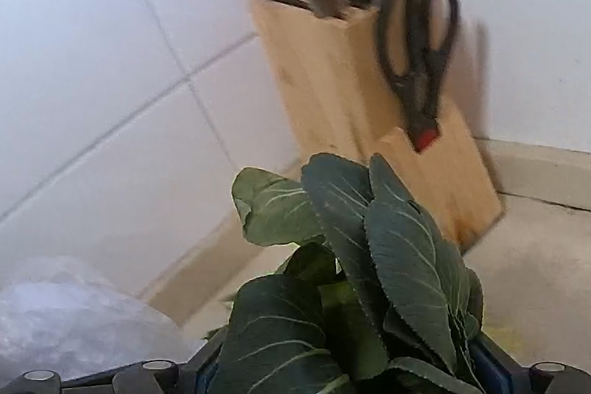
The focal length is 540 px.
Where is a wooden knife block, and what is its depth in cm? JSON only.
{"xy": [341, 104], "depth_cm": 34.5}
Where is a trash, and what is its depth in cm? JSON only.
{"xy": [60, 319], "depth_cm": 16.0}
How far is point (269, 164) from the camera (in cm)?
50.7
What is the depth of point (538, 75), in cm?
36.0
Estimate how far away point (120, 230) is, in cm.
41.5
